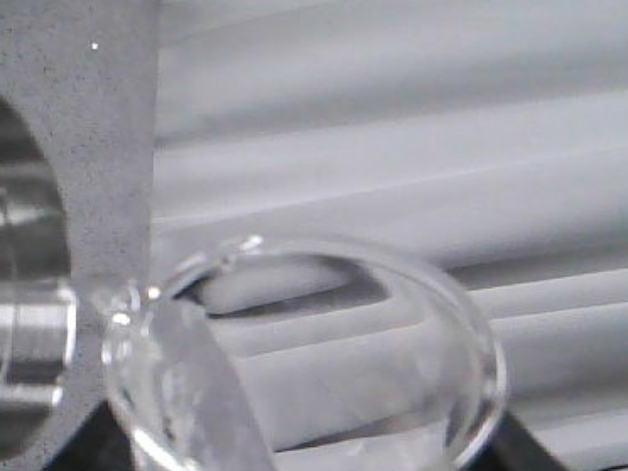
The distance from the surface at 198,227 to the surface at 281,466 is 61.9 cm.
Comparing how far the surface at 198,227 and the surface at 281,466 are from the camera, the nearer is the surface at 281,466.
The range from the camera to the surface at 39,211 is 11.6 cm.
